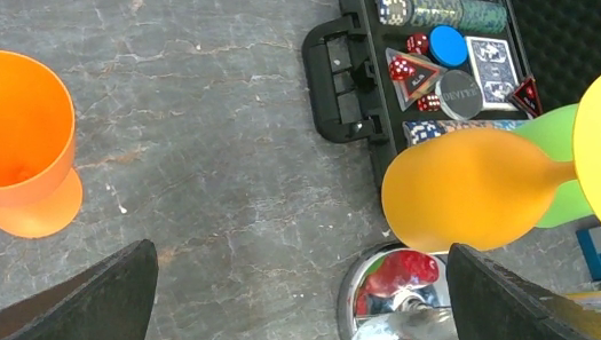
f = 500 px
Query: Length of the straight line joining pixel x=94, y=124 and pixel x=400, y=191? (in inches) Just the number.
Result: 11.5
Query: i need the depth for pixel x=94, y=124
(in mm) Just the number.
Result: 457
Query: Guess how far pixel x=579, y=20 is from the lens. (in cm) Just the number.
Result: 61.3
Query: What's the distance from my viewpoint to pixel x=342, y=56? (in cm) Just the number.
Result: 55.0
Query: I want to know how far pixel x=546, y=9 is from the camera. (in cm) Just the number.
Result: 62.7
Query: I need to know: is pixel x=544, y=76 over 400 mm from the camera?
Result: Yes.
